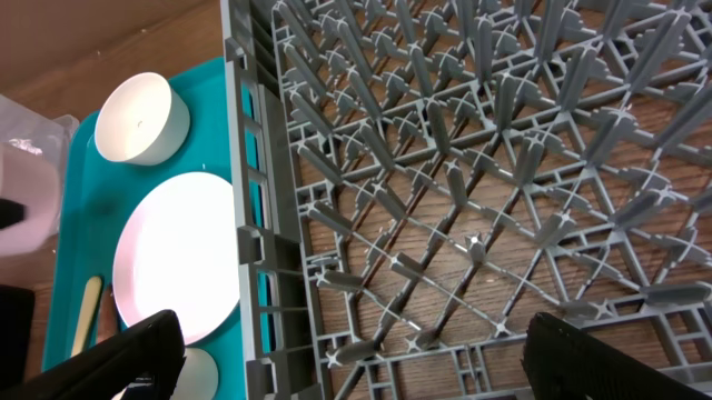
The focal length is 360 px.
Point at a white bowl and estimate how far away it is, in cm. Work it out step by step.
Position in the image: (145, 116)
Edge pixels: (107, 158), (174, 92)
Size in pixels = √((174 − 107)² + (158 − 92)²) = 94 px
Physical size ≈ 11.8 cm
Distance = focal length × physical size ÷ size in pixels = 360 × 11.8 ÷ 94 = 45.2 cm
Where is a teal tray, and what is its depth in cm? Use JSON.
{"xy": [107, 187], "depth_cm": 48.5}
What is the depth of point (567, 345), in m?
0.08
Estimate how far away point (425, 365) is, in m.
0.29
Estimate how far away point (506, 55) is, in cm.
34.2
